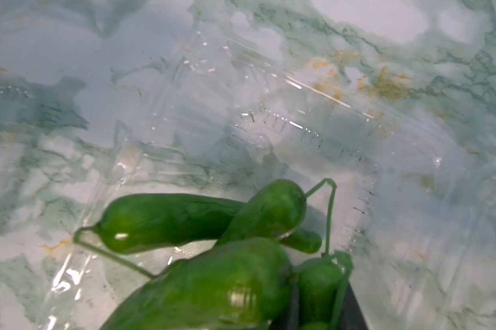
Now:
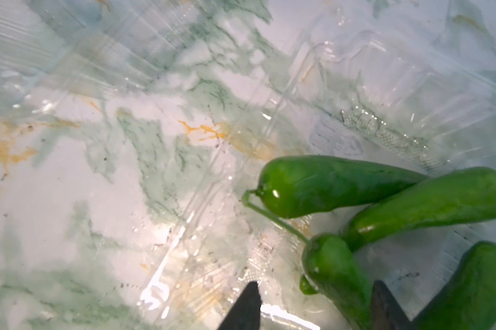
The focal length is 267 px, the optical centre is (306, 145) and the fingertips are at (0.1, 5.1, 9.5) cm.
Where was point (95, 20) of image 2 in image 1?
out of view
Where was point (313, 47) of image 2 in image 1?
[130, 131]
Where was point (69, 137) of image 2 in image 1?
out of view
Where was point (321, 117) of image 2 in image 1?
[157, 188]
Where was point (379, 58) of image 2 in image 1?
[185, 118]
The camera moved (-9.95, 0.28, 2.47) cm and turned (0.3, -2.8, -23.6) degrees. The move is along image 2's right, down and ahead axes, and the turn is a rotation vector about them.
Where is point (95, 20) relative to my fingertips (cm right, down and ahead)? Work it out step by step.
Match in image 1: out of view, so can't triangulate
Depth by eye ≈ 16.3 cm
Right of the camera ≈ -13.0 cm
Down from the camera ≈ -7.2 cm
Offset = (right, down, depth) - fingertips = (-13.0, -7.2, 16.3) - (0.1, 5.1, 9.5) = (-13.1, -12.3, 6.8) cm
Between the fingers? no
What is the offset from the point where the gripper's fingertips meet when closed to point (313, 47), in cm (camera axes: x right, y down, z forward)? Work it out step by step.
Match in image 1: (130, 131)
Lens distortion: small
Without the rotation = (130, 131) rotated by (-0.3, 2.8, 23.6) degrees = (167, 68)
Shift in x = 167 - 313 = -146 px
Pixels from centre = 167 - 306 = -139 px
Depth = (focal length · move right - pixels from centre · move ahead) / shift = (267 · (-9.95) - (-139) · 2.47) / (-146) = (-2656.65 - (-343.33)) / (-146) = -2313.32 / (-146) = 15.8 cm
Right of the camera ≈ 0.4 cm
Down from the camera ≈ -5.5 cm
Offset = (right, down, depth) - fingertips = (0.4, -5.5, 15.8) - (0.1, 5.1, 9.5) = (0.3, -10.6, 6.3) cm
Between the fingers? no
